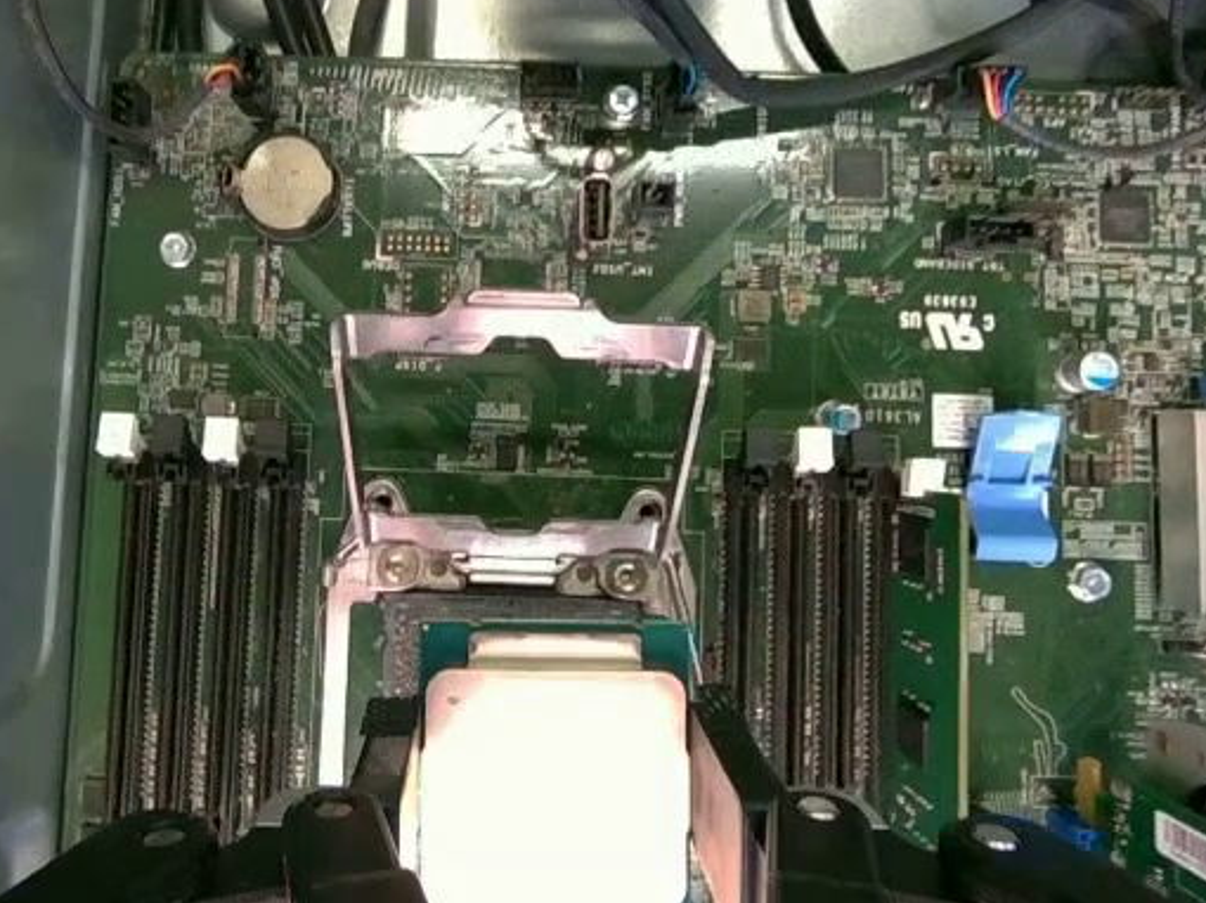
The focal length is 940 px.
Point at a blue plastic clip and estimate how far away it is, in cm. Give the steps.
Pixel: (1018, 485)
Edges: (1011, 563), (1014, 412)
Apparent size = √((1014 - 1011)² + (563 - 412)²) = 151 px
True size ≈ 3.1 cm
Distance = focal length × true size / apparent size = 940 × 3.1 / 151 = 19.3 cm
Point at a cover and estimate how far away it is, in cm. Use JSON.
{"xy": [516, 414], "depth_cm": 19.8}
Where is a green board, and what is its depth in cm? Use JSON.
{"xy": [812, 247], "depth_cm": 20.1}
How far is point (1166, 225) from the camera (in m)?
0.20
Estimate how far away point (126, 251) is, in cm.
20.1
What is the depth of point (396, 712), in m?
0.14
